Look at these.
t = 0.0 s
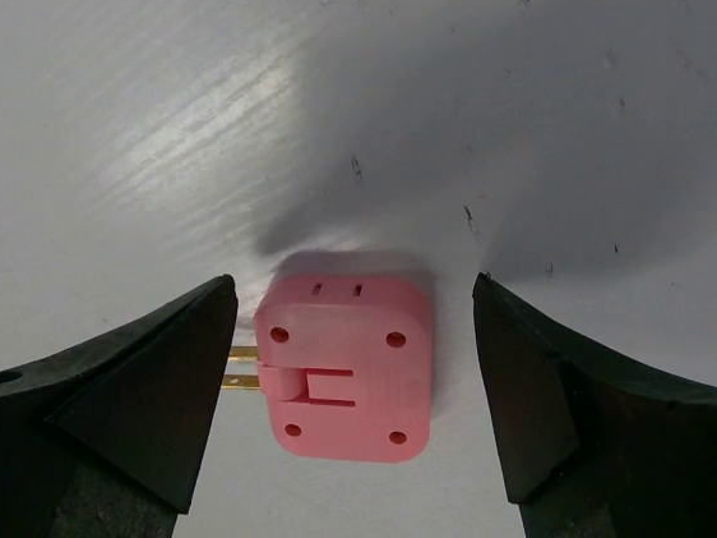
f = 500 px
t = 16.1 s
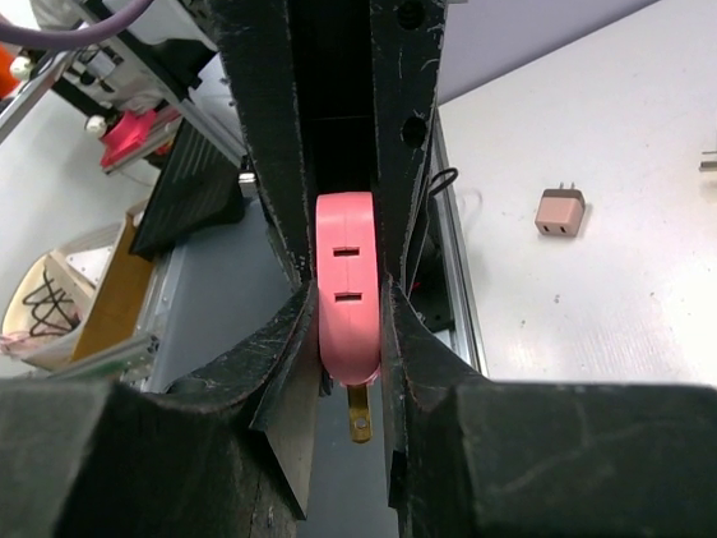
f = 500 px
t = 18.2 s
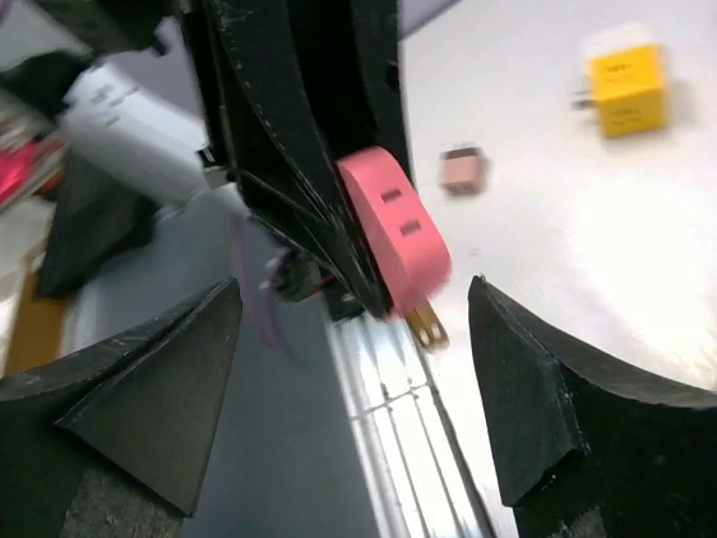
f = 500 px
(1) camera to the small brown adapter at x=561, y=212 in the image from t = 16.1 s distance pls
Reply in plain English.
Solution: The small brown adapter at x=561, y=212 in the image from t = 16.1 s sits 0.526 m from the camera.
